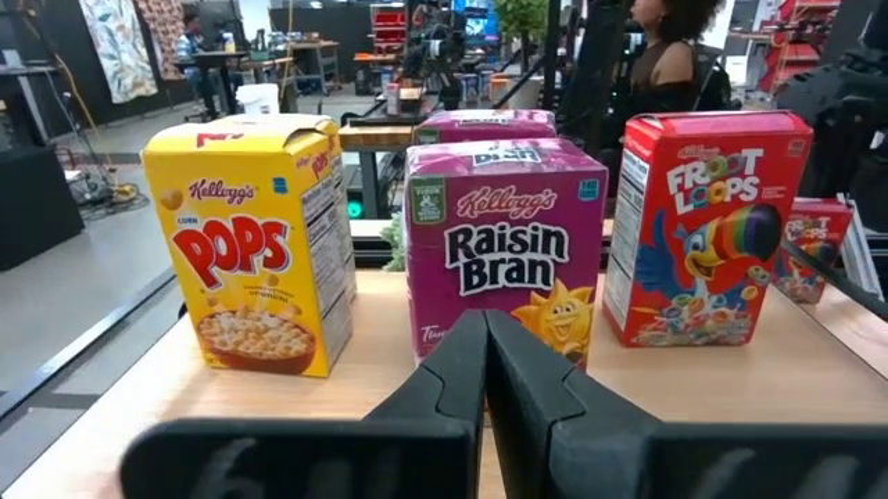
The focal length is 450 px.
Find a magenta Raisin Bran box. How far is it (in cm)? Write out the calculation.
Location: (504, 198)
Edges: (406, 245), (600, 252)
Size in pixels = sqrt((600 - 406)^2 + (252 - 245)^2) = 194 px
Physical size ≈ 7.3 cm
Distance from the camera = focal length * physical size / size in pixels = 450 * 7.3 / 194 = 16.9 cm
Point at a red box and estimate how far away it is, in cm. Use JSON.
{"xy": [713, 164], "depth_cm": 21.2}
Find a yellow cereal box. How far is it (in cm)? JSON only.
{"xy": [244, 175], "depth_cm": 19.7}
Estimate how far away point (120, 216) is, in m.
3.112
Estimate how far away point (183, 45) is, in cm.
462.2
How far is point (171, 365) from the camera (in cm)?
25.2
